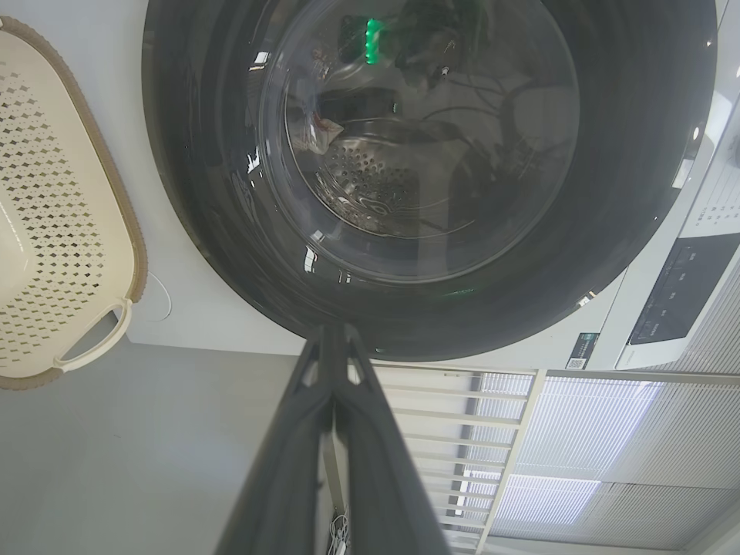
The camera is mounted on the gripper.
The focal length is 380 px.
So how far is the spot at pixel (x=62, y=205) from the spot at pixel (x=141, y=172)?
a: 157 mm
b: 97 mm
b
Which is further into the scene, the spot at pixel (x=5, y=352) or the spot at pixel (x=142, y=245)?
a: the spot at pixel (x=5, y=352)
b: the spot at pixel (x=142, y=245)
b
Could you estimate how far the spot at pixel (x=196, y=81) is from the camera?
a: 446 mm
b: 287 mm
c: 184 mm
b
Checking: how far is the spot at pixel (x=62, y=205) from my camera right now?
a: 362 mm
b: 670 mm
a
For this image, determine the depth of the spot at pixel (x=141, y=172).
a: 358 mm
b: 553 mm
c: 854 mm
d: 1319 mm
a
What distance is the spot at pixel (x=27, y=184) from the camera at?
a: 557 mm
b: 344 mm
b
How far is the spot at pixel (x=47, y=129) from me, looking through this camera?
a: 323 mm
b: 708 mm
c: 148 mm
a
